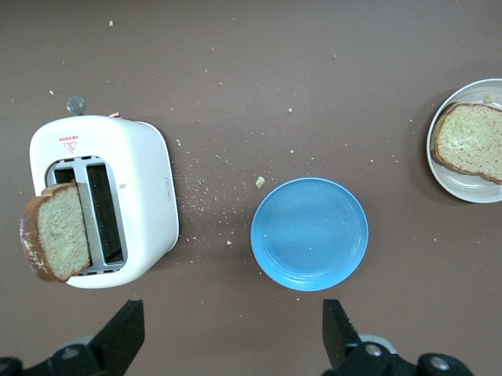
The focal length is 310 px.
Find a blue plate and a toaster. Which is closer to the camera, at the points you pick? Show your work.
Blue plate: pixel (309, 227), depth ≈ 53.2 cm
Toaster: pixel (115, 157), depth ≈ 36.7 cm
Comparison: 36.7 < 53.2
Answer: toaster
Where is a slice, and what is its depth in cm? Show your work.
Location: (55, 243)
Edge pixels: (45, 189), (61, 281)
Size in the image = √((61 − 45)² + (281 − 189)²) = 93 px
Real size ≈ 10.4 cm
Distance = focal length × real size ÷ size in the image = 310 × 10.4 ÷ 93 = 34.7 cm
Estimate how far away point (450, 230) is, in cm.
53.1
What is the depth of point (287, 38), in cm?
49.7
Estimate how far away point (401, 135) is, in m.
0.512
